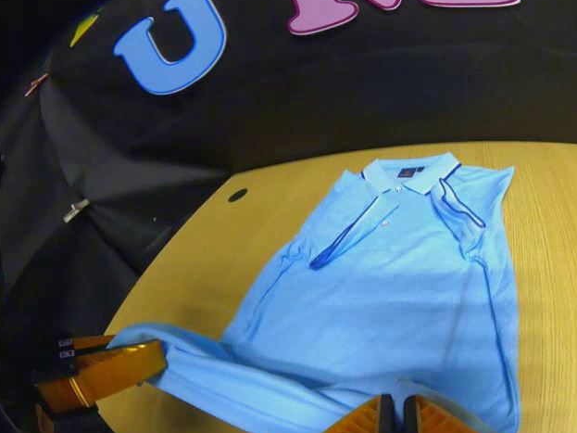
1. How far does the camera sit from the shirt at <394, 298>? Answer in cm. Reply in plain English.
Along the camera's viewing axis, the shirt at <394, 298> is 27.0 cm out.
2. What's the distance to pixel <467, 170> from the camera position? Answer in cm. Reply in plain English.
The camera sees pixel <467, 170> at a depth of 39.4 cm.
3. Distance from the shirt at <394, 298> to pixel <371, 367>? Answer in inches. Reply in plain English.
The distance separating pixel <371, 367> and the shirt at <394, 298> is roughly 3.3 in.
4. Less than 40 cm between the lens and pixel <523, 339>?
yes
